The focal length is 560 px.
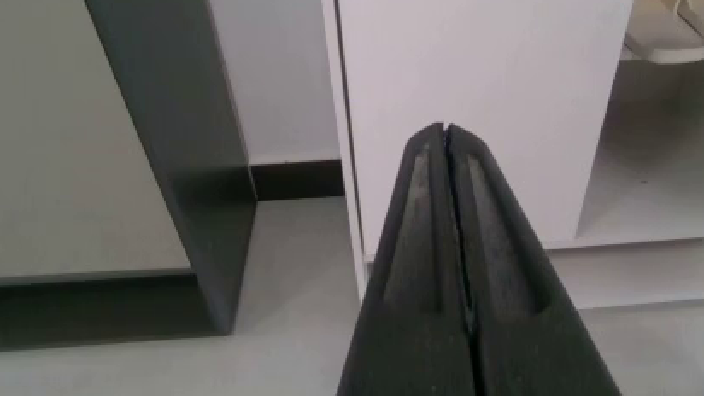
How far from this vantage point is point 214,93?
0.711m

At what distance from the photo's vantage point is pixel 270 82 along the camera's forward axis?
30.55 inches

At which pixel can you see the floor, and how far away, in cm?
(282,364), 69.1 cm

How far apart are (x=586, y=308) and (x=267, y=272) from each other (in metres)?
0.426

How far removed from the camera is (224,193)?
0.733 meters

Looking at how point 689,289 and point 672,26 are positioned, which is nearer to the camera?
point 672,26

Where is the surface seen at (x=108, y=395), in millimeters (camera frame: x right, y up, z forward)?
(-280, -228, 686)

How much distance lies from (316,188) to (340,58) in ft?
1.495

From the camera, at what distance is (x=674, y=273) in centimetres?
68.9

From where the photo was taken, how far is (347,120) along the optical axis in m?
0.500

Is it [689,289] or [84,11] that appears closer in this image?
[84,11]

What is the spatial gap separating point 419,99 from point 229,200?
1.187 ft

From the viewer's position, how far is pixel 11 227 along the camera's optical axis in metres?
0.587

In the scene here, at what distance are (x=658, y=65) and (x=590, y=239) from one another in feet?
0.993

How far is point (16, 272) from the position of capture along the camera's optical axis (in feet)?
2.073

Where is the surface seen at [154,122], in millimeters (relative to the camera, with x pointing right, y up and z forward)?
(-180, 71, 528)

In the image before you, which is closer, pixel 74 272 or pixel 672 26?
pixel 672 26

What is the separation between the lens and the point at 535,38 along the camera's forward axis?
442 mm
